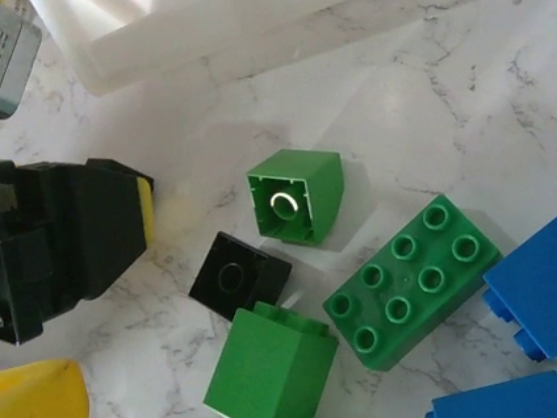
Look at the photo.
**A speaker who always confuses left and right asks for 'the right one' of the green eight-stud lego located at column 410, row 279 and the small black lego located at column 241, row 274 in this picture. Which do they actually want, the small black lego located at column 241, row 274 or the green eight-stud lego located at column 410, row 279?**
the small black lego

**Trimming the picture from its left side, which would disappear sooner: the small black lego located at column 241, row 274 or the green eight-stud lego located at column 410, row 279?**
the small black lego

